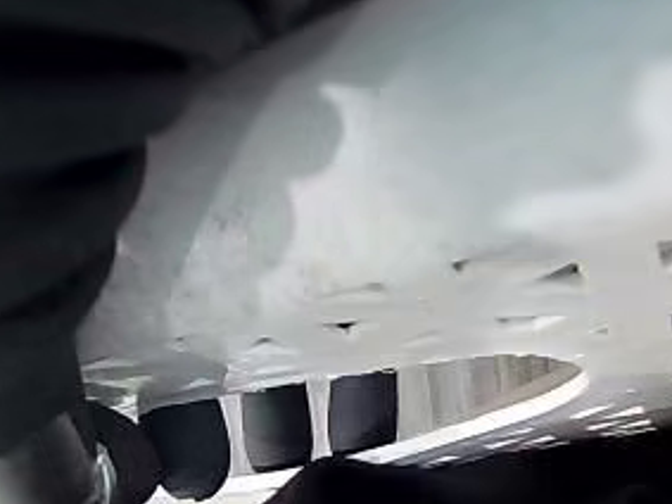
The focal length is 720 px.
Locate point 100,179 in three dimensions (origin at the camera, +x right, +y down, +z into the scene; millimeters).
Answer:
(-18, -5, 56)

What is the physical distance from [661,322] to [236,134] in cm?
6.3

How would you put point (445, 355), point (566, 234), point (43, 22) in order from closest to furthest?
1. point (43, 22)
2. point (566, 234)
3. point (445, 355)

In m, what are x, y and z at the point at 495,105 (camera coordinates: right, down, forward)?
(0.013, -0.011, 0.059)

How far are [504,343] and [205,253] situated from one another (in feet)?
0.150

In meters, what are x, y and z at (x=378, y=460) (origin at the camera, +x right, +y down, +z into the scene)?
(0.009, 0.043, 0.142)

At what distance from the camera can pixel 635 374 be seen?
11.3 cm

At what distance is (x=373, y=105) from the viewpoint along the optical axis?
61 mm

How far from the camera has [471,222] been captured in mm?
66

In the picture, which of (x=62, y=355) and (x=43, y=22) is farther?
(x=62, y=355)

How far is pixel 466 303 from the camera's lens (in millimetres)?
81

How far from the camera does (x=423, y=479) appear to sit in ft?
0.475

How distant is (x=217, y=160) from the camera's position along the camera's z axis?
0.221ft

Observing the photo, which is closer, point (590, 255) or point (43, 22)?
point (43, 22)

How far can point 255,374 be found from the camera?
4.18 inches

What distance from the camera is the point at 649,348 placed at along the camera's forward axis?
102 mm

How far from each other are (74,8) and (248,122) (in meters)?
0.021

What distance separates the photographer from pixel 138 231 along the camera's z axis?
2.92 inches

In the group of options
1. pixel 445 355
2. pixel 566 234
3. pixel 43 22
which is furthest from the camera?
pixel 445 355

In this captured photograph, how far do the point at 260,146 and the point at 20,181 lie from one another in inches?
0.84

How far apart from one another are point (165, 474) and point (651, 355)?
8.2cm

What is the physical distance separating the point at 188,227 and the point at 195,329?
0.057 ft

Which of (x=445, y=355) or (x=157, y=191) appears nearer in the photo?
(x=157, y=191)
